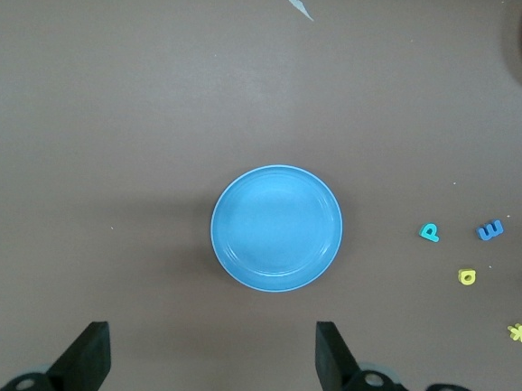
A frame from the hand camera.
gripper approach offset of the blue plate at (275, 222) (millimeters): 375
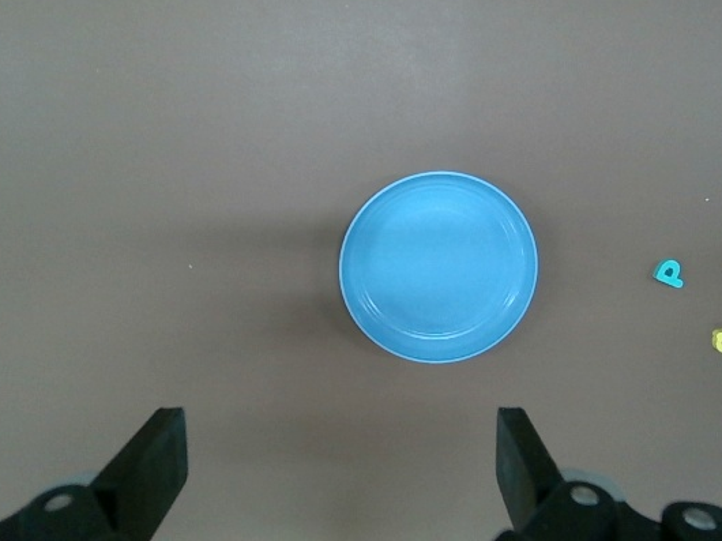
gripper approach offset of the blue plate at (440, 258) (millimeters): 375
